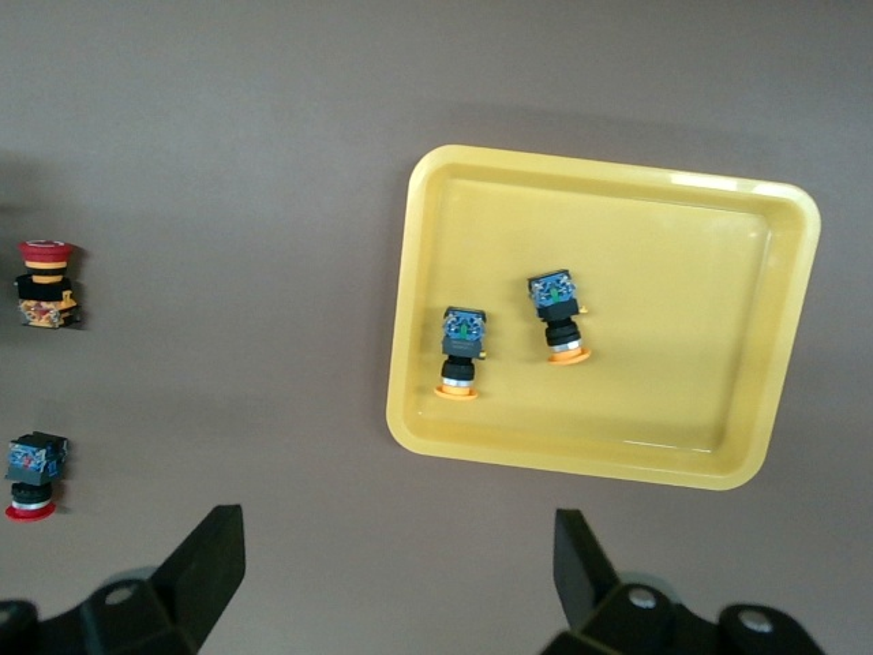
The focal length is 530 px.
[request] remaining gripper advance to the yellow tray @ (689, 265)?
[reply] About 0.301m.
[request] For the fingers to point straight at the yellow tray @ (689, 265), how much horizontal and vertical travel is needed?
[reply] Right: 0.230m / up: 0.081m.
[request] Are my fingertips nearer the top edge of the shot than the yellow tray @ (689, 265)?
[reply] No.
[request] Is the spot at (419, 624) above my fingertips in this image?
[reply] No.
